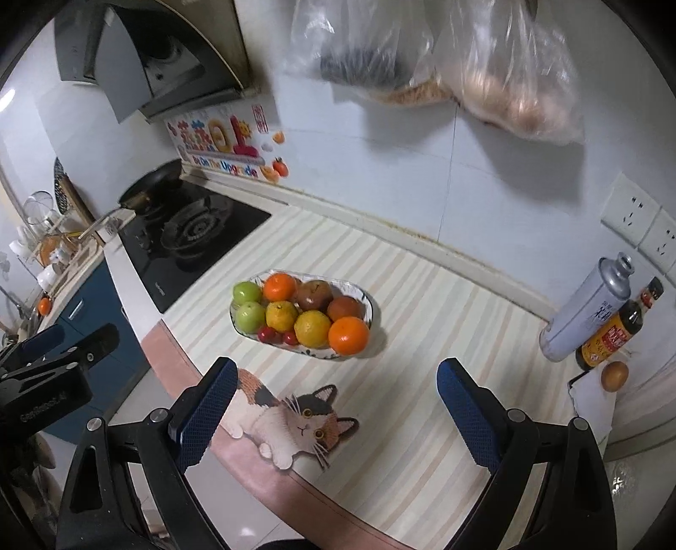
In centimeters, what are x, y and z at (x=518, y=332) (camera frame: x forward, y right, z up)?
(40.6, 34.9, -8.7)

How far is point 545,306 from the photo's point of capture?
1.281 feet

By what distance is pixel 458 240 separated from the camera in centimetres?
46.4

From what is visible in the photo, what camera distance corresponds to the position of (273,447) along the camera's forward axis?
0.349 meters

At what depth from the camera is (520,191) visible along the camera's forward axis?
0.308 metres

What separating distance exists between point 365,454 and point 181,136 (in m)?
1.264

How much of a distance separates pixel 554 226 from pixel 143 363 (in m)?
1.869

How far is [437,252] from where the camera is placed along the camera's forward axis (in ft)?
1.669

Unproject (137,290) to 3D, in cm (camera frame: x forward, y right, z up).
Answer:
(60.2, -58.0, -0.9)

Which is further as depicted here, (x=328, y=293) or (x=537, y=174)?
(x=328, y=293)

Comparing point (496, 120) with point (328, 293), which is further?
point (328, 293)

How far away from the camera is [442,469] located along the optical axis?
0.297 metres

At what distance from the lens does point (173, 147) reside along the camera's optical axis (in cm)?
97.0

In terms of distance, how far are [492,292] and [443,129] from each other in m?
0.330

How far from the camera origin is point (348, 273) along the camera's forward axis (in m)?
0.542

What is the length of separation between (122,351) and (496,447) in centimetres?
163.7

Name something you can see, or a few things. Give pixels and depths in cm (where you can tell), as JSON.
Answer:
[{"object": "metal can", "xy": [584, 313]}, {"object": "onion", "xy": [614, 376]}, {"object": "sauce bottle", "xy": [612, 334]}, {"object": "oval patterned plate", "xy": [369, 301], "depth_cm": 46.0}]

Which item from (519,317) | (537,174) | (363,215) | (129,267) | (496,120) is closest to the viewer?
(496,120)
